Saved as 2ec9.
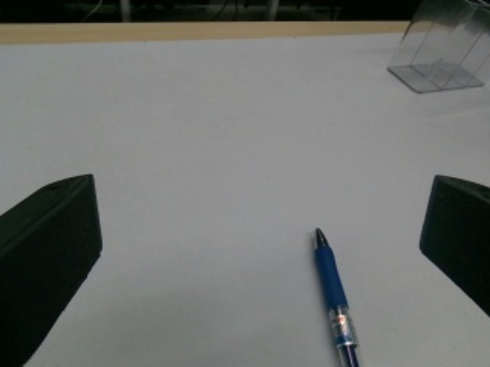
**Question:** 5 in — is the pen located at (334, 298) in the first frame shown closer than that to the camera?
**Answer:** no

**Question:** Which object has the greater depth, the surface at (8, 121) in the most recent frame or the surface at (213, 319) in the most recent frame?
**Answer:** the surface at (8, 121) in the most recent frame

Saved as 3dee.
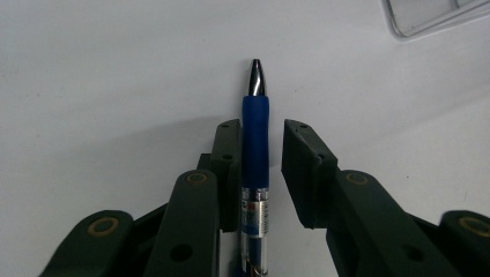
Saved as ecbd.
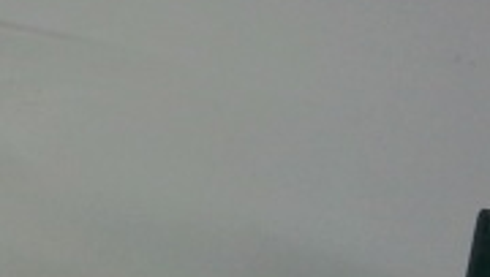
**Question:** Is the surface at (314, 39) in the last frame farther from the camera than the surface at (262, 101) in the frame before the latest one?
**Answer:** yes

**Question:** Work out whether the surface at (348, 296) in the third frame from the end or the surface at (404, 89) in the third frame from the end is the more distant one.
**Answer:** the surface at (404, 89) in the third frame from the end

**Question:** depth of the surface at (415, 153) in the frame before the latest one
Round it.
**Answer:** 5 in

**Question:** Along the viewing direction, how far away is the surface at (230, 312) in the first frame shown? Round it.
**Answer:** 7 in

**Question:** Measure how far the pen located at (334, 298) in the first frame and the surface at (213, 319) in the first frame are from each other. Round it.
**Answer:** 3 in

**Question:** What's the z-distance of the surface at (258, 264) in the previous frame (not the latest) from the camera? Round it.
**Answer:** 4 in

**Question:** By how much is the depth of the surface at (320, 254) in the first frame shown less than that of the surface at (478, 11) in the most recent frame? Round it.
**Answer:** 2 in

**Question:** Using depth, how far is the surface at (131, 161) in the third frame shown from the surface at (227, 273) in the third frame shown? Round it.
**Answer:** 2 in

